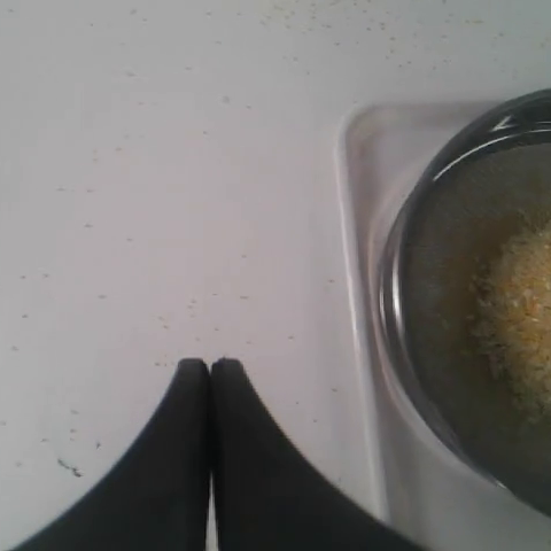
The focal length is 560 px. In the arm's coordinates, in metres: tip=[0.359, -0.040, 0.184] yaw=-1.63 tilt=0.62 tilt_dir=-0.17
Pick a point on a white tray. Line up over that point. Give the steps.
White tray: pixel (441, 504)
Spot straight below the gripper: (176, 399)
Gap right in the image ≈ 0.130 m
Gap up in the image ≈ -0.048 m
Image right, in the arm's axes = (cos(yaw), sin(yaw)) = (cos(-1.63), sin(-1.63)) = (-0.059, -0.998)
Image up, in the arm's axes = (-sin(yaw), cos(yaw)) = (0.998, -0.059)
Move = gap right × image right + gap up × image up = 0.130 × (-0.059, -0.998) + (-0.048) × (0.998, -0.059) = (-0.056, -0.127) m
Goal = tip + move = (0.359, -0.040) + (-0.056, -0.127) = (0.303, -0.167) m
Distance to move = √((-0.056)² + (-0.127)²) = 0.139 m
Lined up to begin with (within 0.02 m)? 0.139 ≥ 0.02, so no
